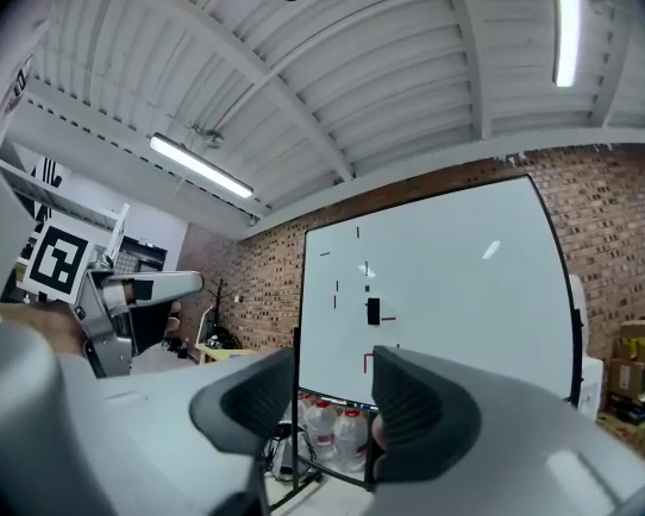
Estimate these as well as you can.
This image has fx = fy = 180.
Prompt: I'd like to know which is nearer the camera: pixel (308, 142) or pixel (295, 197). Use a full sentence.
Response: Of pixel (308, 142) and pixel (295, 197), the lower depth value goes to pixel (308, 142).

Prompt: I'd like to know which is nearer the camera: pixel (419, 163) or pixel (232, 196). Use a full sentence.
Response: Of pixel (419, 163) and pixel (232, 196), the lower depth value goes to pixel (419, 163).

Prompt: I'd like to know which is nearer the camera: pixel (445, 180) or pixel (369, 277). Use a full sentence.
Response: Of pixel (445, 180) and pixel (369, 277), the lower depth value goes to pixel (369, 277).

Prompt: Where along the depth axis is pixel (201, 181), counting from the camera? Use a full sentence.
Response: The depth of pixel (201, 181) is 7.2 feet.

